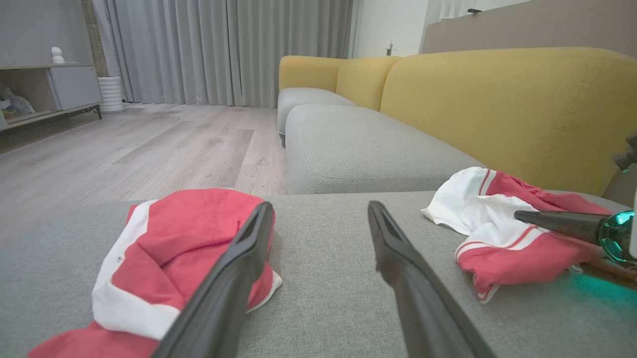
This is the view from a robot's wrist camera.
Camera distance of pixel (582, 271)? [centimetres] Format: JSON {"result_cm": 24}
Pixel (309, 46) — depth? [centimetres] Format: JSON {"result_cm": 310}
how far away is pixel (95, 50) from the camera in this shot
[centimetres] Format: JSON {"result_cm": 220}
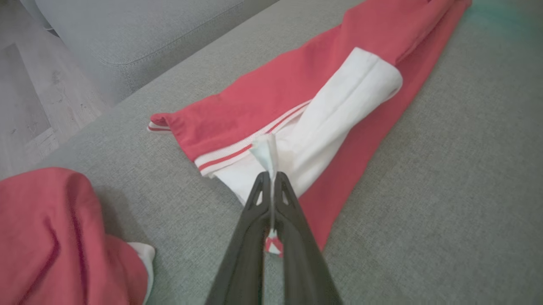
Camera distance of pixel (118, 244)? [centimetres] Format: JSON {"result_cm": 14}
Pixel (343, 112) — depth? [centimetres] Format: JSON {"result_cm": 14}
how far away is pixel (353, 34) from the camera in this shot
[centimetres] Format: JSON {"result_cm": 22}
